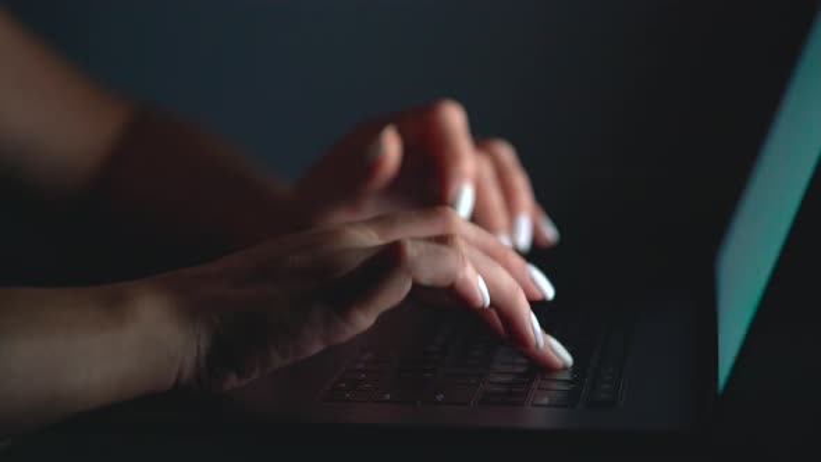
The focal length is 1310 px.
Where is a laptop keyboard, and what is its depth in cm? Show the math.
Pixel: (486, 369)
Edge pixels: (336, 377), (622, 363)
Span in the image = sqrt((622 - 336)^2 + (377 - 363)^2) = 286 px
True span: about 10.4 cm
Distance from the camera = focal length * true span / span in the image = 1310 * 10.4 / 286 = 47.6 cm
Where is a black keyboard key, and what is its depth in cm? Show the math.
Pixel: (451, 394)
Edge pixels: (425, 397), (475, 393)
Span in the image = sqrt((475 - 425)^2 + (397 - 393)^2) = 50 px
True span: about 1.7 cm
Distance from the camera = focal length * true span / span in the image = 1310 * 1.7 / 50 = 44.5 cm
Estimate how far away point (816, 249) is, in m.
0.396
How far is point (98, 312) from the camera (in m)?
0.446
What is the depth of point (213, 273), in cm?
46.9
